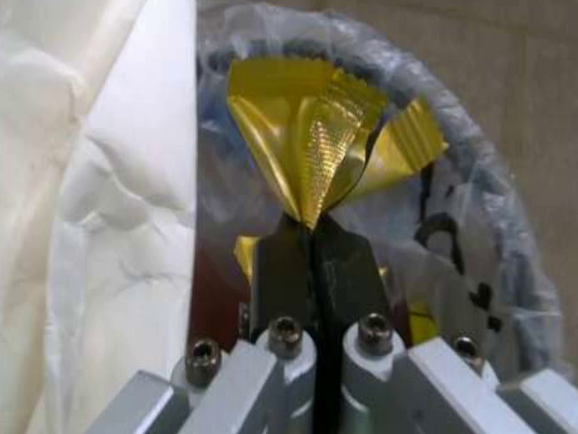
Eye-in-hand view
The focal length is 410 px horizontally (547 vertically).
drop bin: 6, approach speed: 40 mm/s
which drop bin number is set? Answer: bin 6
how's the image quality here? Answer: It's a bit soft and grainy, but the main things are still readable.
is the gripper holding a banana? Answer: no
Is the packet at pixel [308, 137] less than 300 millimetres from the camera? Write 1 for yes and 0 for no. Answer: 1
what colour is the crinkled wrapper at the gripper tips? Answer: It's shiny gold.
i need the depth for pixel [363, 2] Answer: Approx. 1204 millimetres
Length of the straight line joining the packet at pixel [308, 137] and pixel [116, 89]? Answer: Approx. 81 millimetres
